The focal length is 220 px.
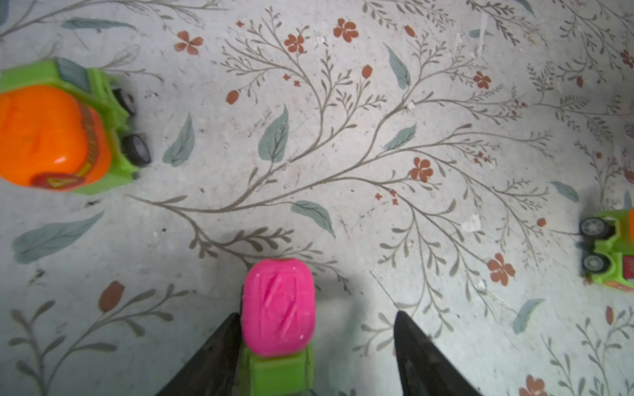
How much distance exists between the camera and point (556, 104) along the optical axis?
0.174m

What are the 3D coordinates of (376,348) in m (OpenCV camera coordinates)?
(0.030, 0.070, 0.111)

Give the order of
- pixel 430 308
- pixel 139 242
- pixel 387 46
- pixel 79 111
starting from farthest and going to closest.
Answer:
1. pixel 387 46
2. pixel 430 308
3. pixel 139 242
4. pixel 79 111

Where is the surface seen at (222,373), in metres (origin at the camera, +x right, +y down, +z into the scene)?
(-0.033, 0.057, 0.077)

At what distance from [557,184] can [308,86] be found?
18.6cm

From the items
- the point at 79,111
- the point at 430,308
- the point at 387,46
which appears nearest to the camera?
the point at 79,111

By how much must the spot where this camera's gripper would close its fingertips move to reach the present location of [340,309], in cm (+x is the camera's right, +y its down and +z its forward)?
(1.2, 0.1, 1.7)

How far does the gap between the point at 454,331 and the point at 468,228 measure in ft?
0.182

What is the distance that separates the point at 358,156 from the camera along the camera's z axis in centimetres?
12.8

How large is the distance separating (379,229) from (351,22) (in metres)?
0.126

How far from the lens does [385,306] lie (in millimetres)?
116

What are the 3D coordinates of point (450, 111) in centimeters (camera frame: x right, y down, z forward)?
(8.9, -5.4, 14.9)

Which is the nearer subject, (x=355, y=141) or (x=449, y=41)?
(x=355, y=141)

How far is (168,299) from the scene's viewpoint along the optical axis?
0.096m

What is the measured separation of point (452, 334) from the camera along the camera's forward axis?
0.397ft

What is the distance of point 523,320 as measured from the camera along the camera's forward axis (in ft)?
0.433

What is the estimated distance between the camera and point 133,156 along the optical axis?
95mm

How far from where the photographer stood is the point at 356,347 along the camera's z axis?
0.358 feet

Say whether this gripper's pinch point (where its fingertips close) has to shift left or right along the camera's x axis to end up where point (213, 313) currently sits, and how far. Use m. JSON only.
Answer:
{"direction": "left", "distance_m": 0.045}

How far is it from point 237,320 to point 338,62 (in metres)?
0.141

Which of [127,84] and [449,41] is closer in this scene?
[127,84]

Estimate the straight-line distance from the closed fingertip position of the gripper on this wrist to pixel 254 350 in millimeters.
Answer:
28

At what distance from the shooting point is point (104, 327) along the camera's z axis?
0.090 metres

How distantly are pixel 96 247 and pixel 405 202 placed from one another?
15.0 cm

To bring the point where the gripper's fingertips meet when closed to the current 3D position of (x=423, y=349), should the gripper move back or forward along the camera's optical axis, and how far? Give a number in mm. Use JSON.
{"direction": "back", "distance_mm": 22}

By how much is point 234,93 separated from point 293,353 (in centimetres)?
11.7

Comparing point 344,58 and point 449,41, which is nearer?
point 344,58
